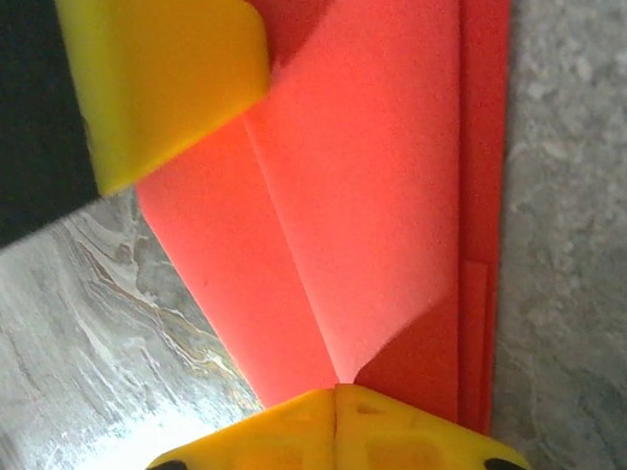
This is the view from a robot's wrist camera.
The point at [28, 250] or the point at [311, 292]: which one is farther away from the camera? The point at [28, 250]
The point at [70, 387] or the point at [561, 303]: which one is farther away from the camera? The point at [70, 387]
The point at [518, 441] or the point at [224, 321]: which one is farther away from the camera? The point at [224, 321]
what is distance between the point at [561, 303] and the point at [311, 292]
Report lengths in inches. 1.8 inches
